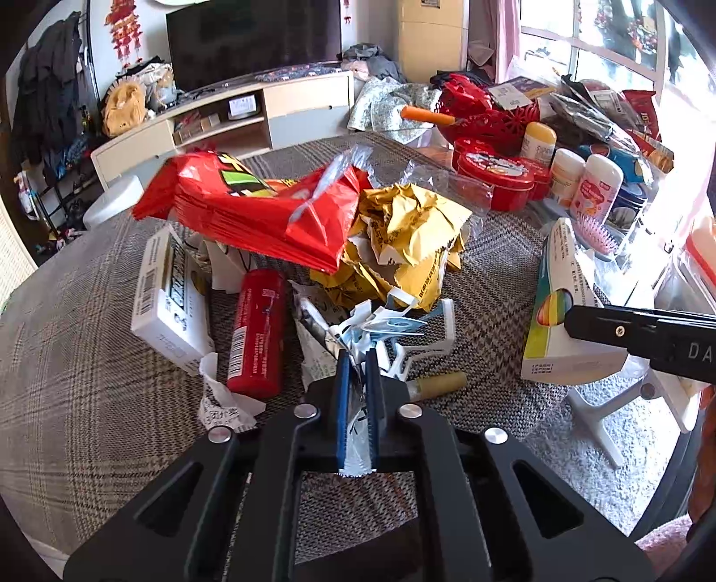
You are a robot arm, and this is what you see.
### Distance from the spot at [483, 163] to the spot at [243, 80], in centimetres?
Approx. 164 cm

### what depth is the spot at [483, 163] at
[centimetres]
Approx. 29 cm

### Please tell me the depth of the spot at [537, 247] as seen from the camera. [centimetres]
Approx. 25 cm

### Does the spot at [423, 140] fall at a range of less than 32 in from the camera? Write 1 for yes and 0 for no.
0

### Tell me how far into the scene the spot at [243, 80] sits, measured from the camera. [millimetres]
Approx. 1192 mm

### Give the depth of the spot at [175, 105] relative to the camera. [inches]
Approx. 41 in

